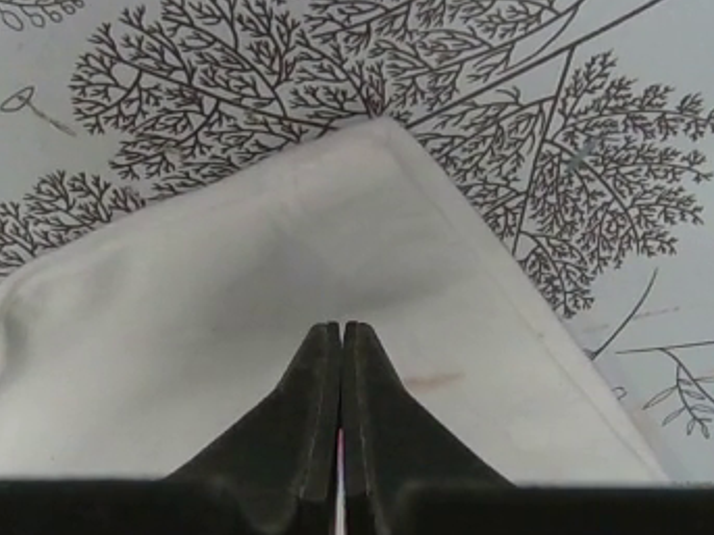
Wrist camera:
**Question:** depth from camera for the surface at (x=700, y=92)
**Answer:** It's about 5.7 in away.

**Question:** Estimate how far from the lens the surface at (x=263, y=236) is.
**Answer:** About 5.8 in from the camera.

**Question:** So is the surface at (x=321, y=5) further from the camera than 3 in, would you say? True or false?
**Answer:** true

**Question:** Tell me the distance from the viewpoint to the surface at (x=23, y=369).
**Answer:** 6.2 in, roughly.

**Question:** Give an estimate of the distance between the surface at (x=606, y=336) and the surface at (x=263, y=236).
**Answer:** I get 3.1 in.

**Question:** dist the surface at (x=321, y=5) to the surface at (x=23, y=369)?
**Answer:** I'd say 3.5 in.

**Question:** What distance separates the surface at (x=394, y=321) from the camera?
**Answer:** Estimated at 6.4 in.

